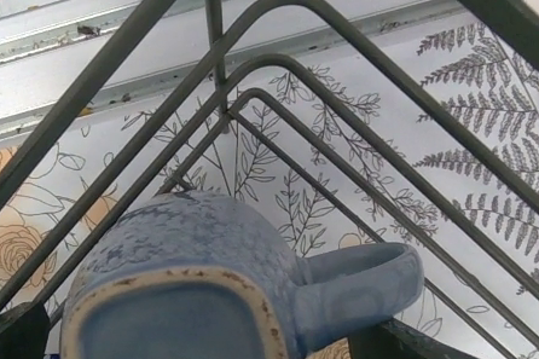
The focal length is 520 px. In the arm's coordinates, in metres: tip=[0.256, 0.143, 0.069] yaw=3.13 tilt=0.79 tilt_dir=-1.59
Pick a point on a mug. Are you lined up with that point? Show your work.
Mug: pixel (202, 311)
Where the gripper would land if lowered vertically: (191, 315)
Offset right in the image ≈ 0.002 m
Offset up in the image ≈ 0.012 m
Image right, in the arm's axes = (cos(yaw), sin(yaw)) = (cos(3.13), sin(3.13)) = (-1.000, 0.012)
Image up, in the arm's axes = (-sin(yaw), cos(yaw)) = (-0.012, -1.000)
Move = offset right × image right + offset up × image up = 0.002 × (-1.000, 0.012) + 0.012 × (-0.012, -1.000) = (-0.002, -0.012) m
New position = tip + move = (0.256, 0.143) + (-0.002, -0.012) = (0.254, 0.131) m
Distance to move = √((-0.002)² + (-0.012)²) = 0.012 m
Lined up (within 0.02 m)? 0.012 < 0.02, so yes
